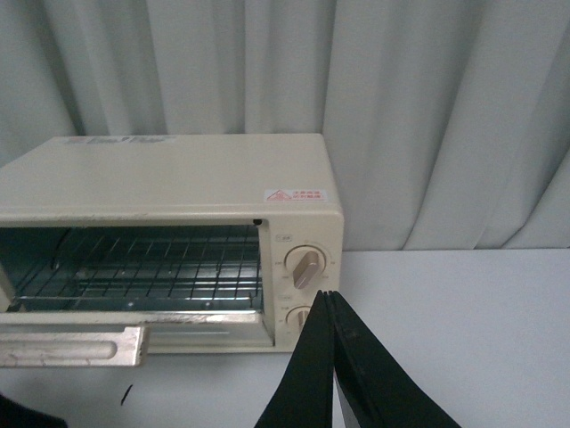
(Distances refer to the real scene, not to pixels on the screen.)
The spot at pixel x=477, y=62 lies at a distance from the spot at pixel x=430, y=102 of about 6.9 cm.
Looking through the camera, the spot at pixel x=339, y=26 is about 38.4 cm away.
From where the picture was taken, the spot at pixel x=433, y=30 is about 40.1 cm away.
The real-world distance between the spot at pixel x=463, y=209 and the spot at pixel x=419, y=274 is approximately 11.5 cm.
